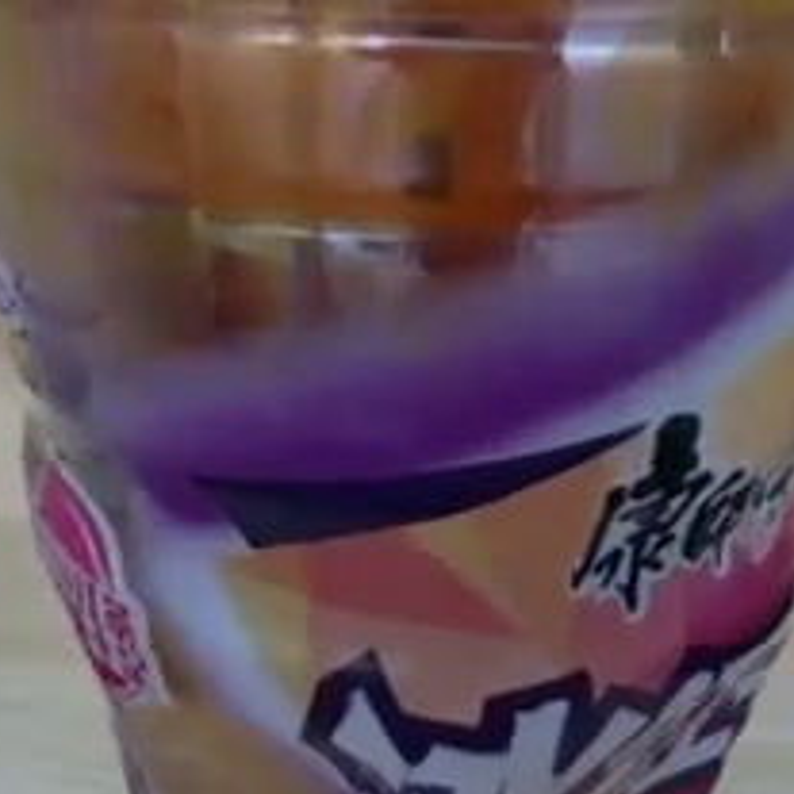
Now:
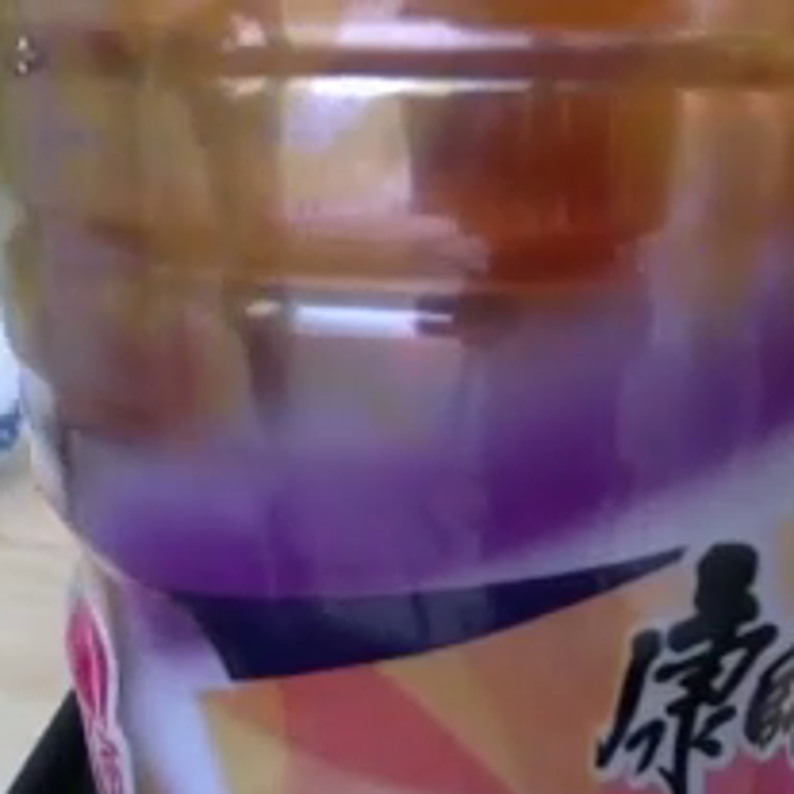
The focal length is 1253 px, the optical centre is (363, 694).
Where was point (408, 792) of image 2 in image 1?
moved
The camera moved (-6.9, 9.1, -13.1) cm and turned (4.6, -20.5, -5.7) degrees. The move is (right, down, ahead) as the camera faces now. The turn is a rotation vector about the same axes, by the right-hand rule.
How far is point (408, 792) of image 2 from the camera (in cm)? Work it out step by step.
In image 1: it moved, so can't triangulate
Estimated depth: about 7.0 cm
